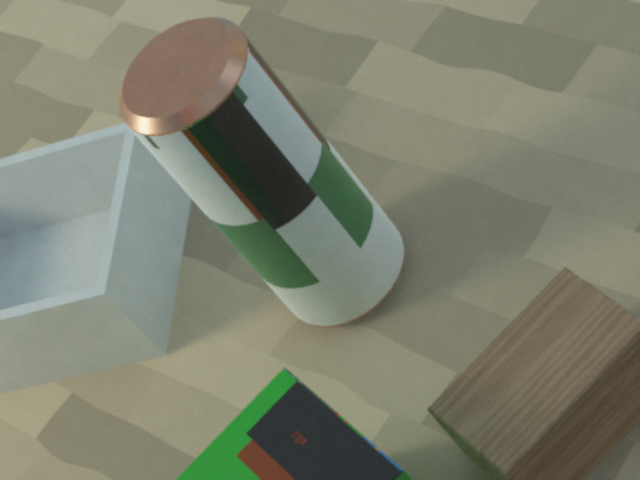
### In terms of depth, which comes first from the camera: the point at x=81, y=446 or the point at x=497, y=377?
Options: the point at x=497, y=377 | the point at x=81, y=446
the point at x=497, y=377

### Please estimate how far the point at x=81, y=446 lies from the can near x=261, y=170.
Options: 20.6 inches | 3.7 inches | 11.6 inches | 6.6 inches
6.6 inches

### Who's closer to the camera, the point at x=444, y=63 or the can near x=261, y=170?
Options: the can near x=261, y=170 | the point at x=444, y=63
the can near x=261, y=170

